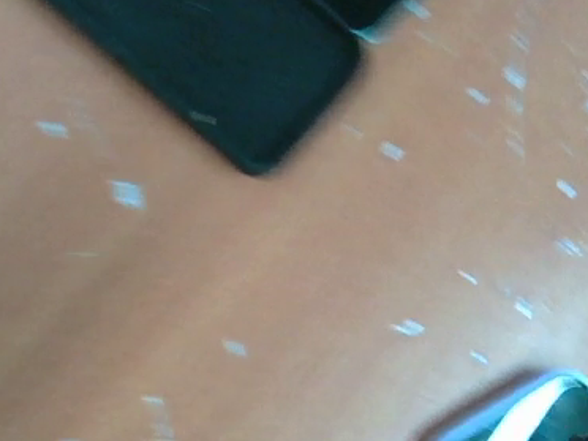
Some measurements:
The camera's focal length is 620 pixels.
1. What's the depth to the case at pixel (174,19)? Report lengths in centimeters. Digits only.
25.0
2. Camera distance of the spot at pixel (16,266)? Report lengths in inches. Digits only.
8.7
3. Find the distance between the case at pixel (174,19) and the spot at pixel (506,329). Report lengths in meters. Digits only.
0.184
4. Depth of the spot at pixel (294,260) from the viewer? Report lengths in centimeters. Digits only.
24.3
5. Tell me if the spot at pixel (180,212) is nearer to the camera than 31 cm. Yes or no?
Yes.
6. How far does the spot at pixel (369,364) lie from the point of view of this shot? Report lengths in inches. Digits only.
9.4
